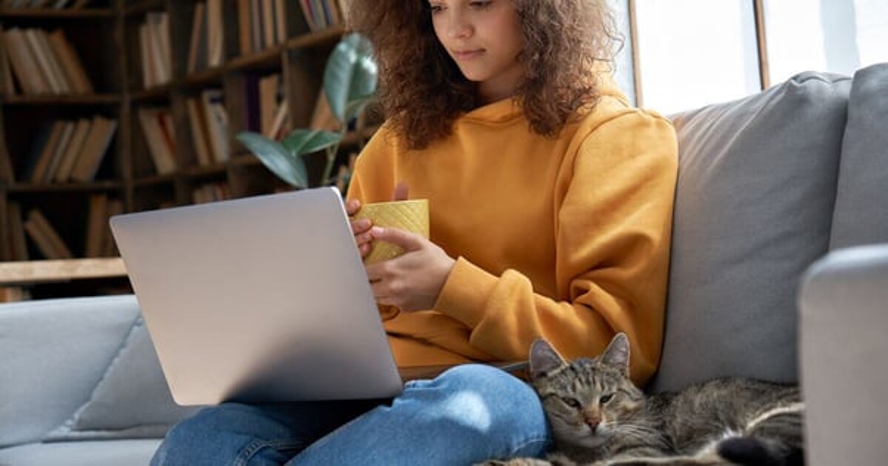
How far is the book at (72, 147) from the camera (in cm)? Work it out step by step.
Endpoints: (87, 119), (59, 181)
Real span ≈ 32.2 cm
Span in the image = √((87 − 59)² + (181 − 119)²) = 68 px
Focal length ≈ 1120 px
Distance from the camera = focal length × real span ÷ span in the image = 1120 × 32.2 ÷ 68 = 530.4 cm
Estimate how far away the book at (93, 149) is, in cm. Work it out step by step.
Endpoints: (107, 118), (81, 182)
Real span ≈ 32.7 cm
Span in the image = √((107 − 81)² + (182 − 118)²) = 69 px
Distance from the camera = focal length × real span ÷ span in the image = 1120 × 32.7 ÷ 69 = 530.8 cm
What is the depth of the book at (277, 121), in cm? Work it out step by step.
Endpoints: (287, 100), (269, 138)
Real span ≈ 16.4 cm
Span in the image = √((287 − 269)² + (138 − 100)²) = 42 px
Distance from the camera = focal length × real span ÷ span in the image = 1120 × 16.4 ÷ 42 = 437.3 cm
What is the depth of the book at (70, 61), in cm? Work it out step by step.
Endpoints: (53, 30), (86, 93)
Real span ≈ 33.7 cm
Span in the image = √((86 − 53)² + (93 − 30)²) = 71 px
Distance from the camera = focal length × real span ÷ span in the image = 1120 × 33.7 ÷ 71 = 531.6 cm
